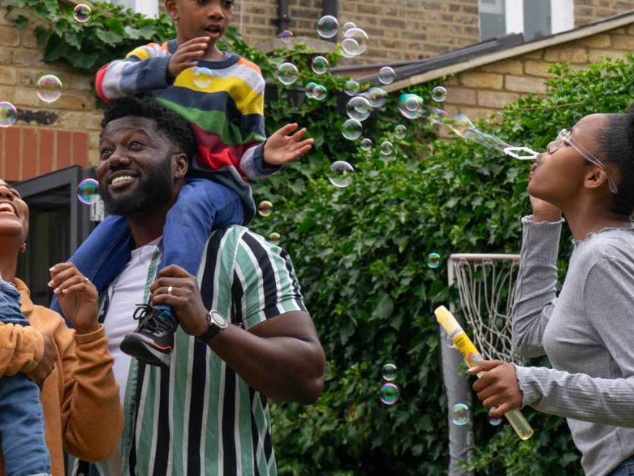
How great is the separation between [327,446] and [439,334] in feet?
3.35

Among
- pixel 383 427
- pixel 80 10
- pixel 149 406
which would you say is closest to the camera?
pixel 149 406

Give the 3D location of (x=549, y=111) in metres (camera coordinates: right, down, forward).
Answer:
(0.97, -0.53, 6.16)

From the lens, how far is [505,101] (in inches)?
384

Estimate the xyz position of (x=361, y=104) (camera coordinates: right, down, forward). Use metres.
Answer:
(0.15, -0.46, 5.14)

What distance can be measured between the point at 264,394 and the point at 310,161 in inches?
217

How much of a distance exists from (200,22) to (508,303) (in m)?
2.15

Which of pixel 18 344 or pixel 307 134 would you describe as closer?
pixel 18 344

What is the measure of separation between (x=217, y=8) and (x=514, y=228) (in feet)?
7.49

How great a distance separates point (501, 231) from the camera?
6.09m

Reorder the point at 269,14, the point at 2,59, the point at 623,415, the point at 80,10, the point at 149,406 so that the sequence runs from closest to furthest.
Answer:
the point at 623,415
the point at 149,406
the point at 80,10
the point at 2,59
the point at 269,14

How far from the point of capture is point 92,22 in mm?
8691

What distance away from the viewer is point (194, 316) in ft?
11.2

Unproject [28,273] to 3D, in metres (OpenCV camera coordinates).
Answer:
(-1.76, 0.22, 8.98)

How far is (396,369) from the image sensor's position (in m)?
6.52

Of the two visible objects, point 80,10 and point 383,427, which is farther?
point 383,427

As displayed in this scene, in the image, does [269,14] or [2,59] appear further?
[269,14]

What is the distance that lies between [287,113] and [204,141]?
5.16m

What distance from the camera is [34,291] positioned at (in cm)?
884

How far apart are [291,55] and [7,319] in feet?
19.8

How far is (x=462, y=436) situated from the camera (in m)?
6.09

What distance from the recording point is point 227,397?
12.0 feet

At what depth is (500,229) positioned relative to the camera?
609 centimetres
